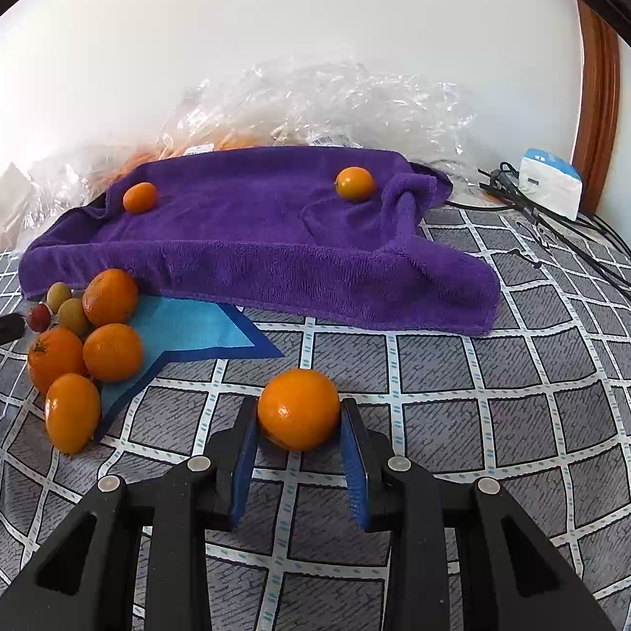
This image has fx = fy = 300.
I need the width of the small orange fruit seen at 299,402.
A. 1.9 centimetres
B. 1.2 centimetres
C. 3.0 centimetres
C
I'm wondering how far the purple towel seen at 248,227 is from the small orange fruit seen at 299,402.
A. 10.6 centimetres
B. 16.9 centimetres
B
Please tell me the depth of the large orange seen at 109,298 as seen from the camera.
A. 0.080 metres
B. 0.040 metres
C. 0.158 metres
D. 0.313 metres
C
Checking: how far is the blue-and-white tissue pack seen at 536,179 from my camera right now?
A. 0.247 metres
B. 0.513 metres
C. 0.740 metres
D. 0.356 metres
A
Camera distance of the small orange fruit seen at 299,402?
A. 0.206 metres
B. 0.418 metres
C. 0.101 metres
C
